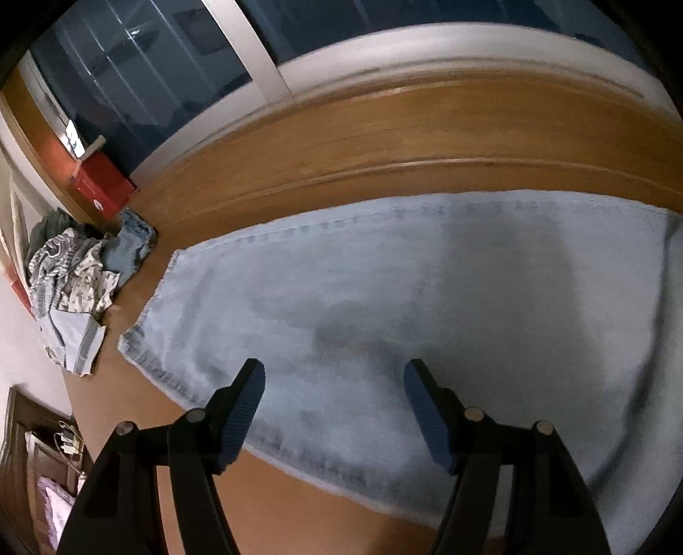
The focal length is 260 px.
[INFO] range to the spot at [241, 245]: 11.1 inches
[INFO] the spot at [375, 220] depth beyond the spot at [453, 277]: 2.1 inches
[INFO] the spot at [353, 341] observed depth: 6.6 inches
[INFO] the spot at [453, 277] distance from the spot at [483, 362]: 2.4 inches
